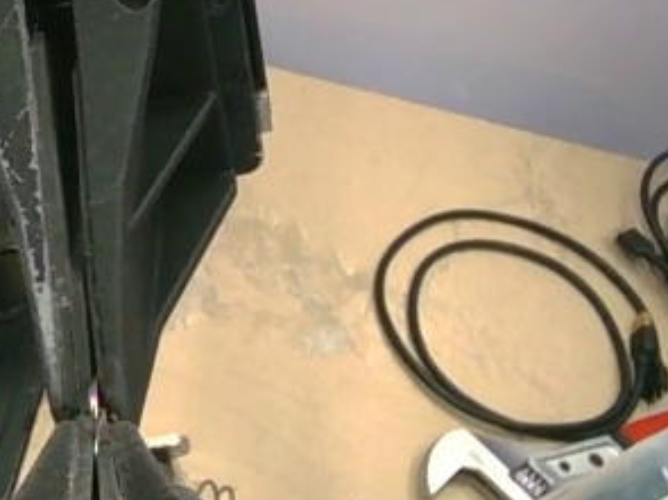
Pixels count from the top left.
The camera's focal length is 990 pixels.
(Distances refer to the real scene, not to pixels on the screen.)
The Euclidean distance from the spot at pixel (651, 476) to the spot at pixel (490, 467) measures 215 mm.
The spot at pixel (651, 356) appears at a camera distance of 646 mm.
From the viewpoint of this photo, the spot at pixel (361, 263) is 636 mm away.
